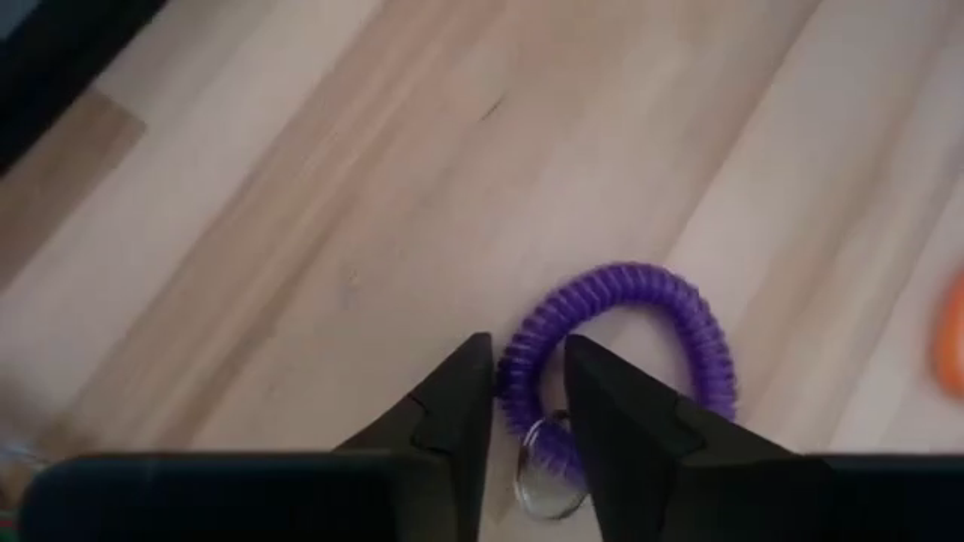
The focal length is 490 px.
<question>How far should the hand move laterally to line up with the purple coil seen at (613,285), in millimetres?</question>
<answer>My estimate is 18 millimetres right.</answer>
